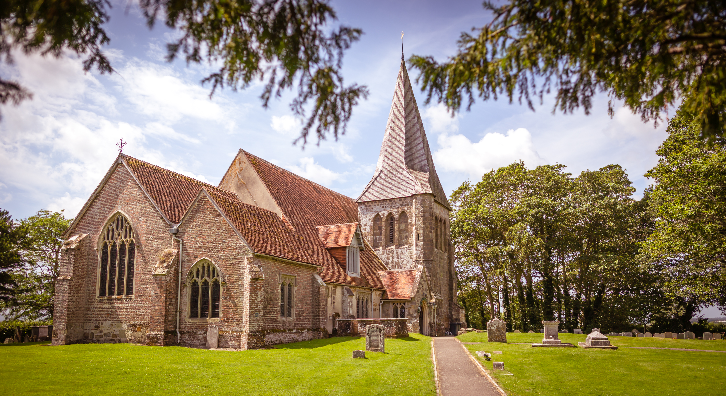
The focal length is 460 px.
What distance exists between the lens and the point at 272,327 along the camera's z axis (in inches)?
796

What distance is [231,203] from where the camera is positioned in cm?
2191

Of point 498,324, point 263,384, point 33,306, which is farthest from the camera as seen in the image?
point 33,306

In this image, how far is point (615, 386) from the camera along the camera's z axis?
1417cm

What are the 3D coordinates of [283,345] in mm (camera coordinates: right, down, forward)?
(-3443, 6404, 20188)

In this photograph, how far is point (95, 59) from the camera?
7.24 meters

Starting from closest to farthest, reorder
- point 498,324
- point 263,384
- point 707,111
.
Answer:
1. point 707,111
2. point 263,384
3. point 498,324

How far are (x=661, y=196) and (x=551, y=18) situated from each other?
1013 inches

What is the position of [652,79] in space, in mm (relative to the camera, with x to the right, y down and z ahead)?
(4354, -1790, 6984)

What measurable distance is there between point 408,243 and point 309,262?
42.1 ft

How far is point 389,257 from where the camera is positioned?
3509 cm

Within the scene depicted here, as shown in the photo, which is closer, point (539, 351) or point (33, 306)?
point (539, 351)

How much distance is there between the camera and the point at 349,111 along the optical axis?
7848 millimetres

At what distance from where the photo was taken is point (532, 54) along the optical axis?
6.86 meters

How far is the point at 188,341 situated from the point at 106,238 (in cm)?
769

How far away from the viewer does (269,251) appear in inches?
804

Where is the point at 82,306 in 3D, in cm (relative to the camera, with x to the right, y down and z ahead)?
(-1371, 529, 2270)

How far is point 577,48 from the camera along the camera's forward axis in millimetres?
6617

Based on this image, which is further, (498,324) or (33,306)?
(33,306)

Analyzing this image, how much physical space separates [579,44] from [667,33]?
4.64 ft

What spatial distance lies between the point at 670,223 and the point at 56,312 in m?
32.8

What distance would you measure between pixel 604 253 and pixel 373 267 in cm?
1971

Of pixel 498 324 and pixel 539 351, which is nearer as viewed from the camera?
pixel 539 351
